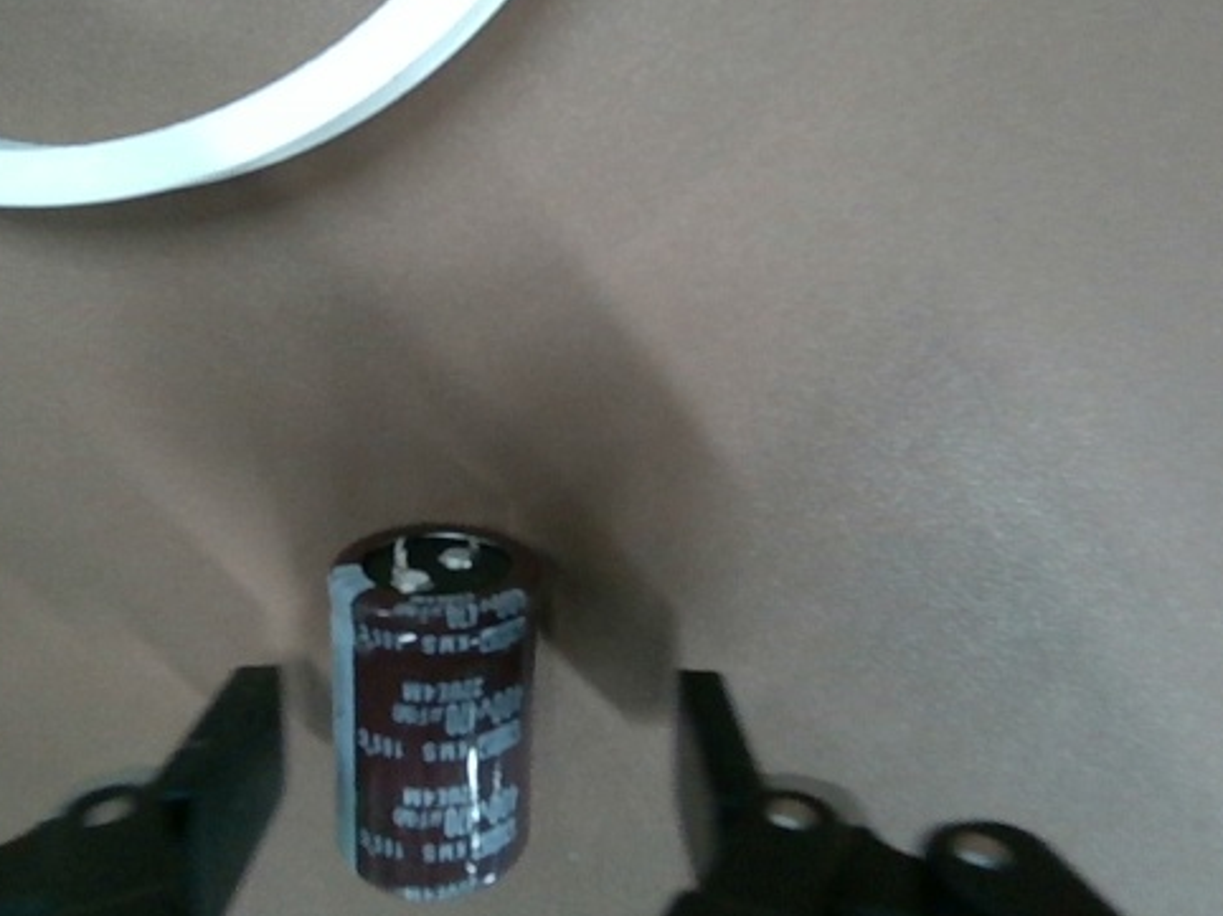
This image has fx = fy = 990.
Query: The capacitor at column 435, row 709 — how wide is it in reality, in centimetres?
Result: 2.8 cm.
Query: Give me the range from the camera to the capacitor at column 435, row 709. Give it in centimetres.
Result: 13.4 cm.
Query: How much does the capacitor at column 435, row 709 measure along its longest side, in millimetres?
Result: 53 mm.
